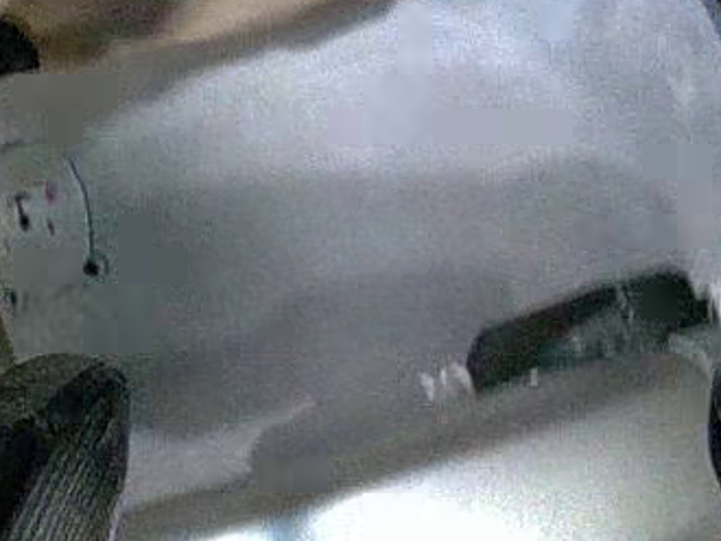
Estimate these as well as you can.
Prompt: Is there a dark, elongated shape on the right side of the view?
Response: Yes, a dark, elongated shape is on the right side.

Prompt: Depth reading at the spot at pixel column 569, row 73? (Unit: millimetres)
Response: ~399 mm

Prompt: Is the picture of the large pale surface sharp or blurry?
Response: The picture of the pale surface is blurry and grainy.

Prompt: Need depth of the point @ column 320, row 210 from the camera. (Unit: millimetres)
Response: ~406 mm

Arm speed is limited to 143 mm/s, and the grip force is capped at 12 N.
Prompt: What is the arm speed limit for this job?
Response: 143 mm/s

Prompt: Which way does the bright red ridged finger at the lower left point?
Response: That ridged finger is black, not red; it points upward.

